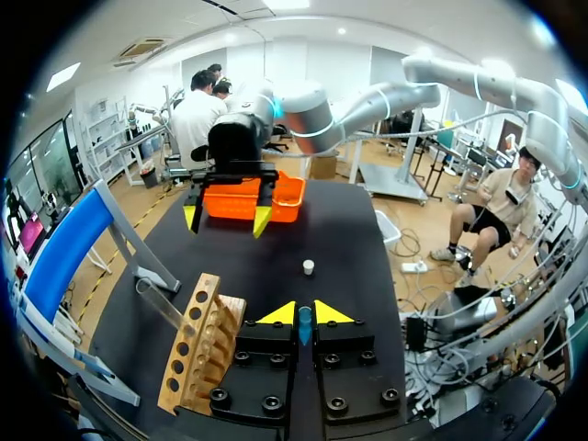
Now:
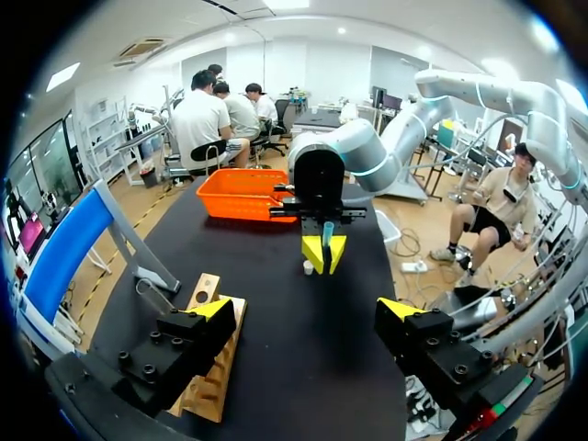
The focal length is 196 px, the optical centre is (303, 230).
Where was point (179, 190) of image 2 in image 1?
[179, 190]
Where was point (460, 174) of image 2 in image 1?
[460, 174]
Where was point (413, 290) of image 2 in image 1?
[413, 291]
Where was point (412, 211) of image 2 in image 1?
[412, 211]
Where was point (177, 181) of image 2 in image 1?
[177, 181]
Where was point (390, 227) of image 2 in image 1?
[390, 227]
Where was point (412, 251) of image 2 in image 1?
[412, 251]
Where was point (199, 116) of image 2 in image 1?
[199, 116]
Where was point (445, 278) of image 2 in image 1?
[445, 279]
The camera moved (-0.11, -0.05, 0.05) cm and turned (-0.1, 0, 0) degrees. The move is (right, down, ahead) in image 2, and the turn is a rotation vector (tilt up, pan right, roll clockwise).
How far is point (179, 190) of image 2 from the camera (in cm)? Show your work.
In image 1: (179, 190)
Lens distortion: too large to triangulate
Depth ≈ 210.5 cm
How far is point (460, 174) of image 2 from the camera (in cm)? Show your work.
In image 1: (460, 174)
Lens distortion: too large to triangulate
Depth ≈ 312.8 cm
